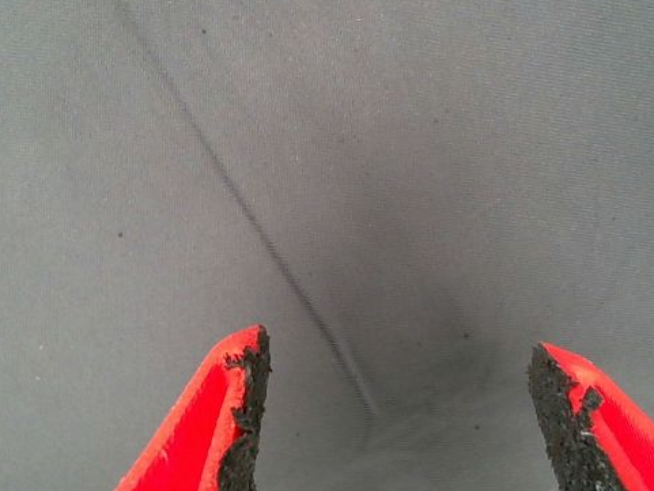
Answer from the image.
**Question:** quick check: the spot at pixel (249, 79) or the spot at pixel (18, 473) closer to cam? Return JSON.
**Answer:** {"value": "spot at pixel (249, 79)"}

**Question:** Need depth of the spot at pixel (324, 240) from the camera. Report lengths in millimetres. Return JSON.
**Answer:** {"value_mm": 194}

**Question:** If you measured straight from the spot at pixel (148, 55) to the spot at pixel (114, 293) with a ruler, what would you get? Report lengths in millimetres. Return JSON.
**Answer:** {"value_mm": 86}

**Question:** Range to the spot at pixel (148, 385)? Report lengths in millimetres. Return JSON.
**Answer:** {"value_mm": 206}

